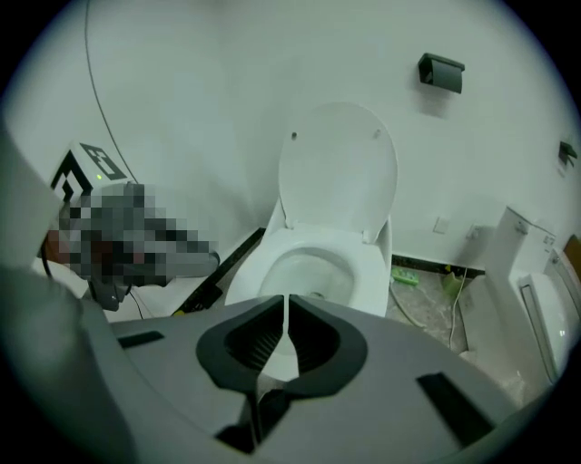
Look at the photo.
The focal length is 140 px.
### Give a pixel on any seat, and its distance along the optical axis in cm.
(368,263), 32.5 centimetres

